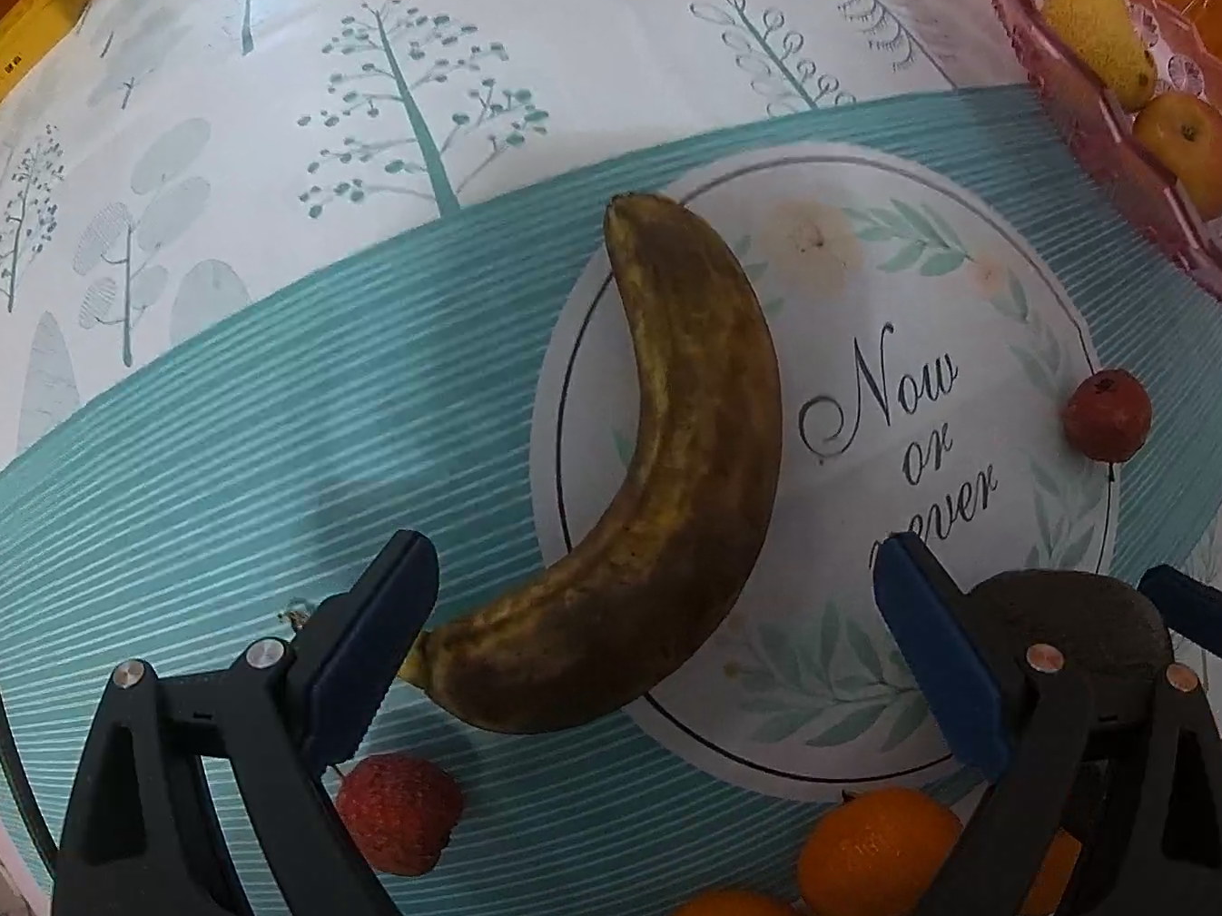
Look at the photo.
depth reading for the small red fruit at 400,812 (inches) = 3.3
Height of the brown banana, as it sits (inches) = 1.2
